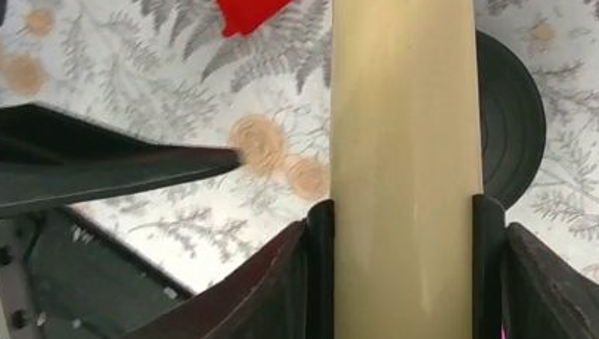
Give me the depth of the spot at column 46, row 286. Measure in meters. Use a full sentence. Measured from the camera, the spot at column 46, row 286 is 0.496 m away.
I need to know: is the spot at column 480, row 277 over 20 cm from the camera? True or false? false
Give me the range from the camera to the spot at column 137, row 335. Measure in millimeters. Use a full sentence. The z-distance from the camera to the spot at column 137, row 335 is 89 mm.
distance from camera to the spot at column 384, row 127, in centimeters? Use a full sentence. The spot at column 384, row 127 lies at roughly 12.2 cm from the camera.
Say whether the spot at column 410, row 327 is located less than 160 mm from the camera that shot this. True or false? true
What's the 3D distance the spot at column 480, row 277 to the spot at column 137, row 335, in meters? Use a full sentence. The vector from the spot at column 480, row 277 to the spot at column 137, row 335 has a length of 0.061 m.
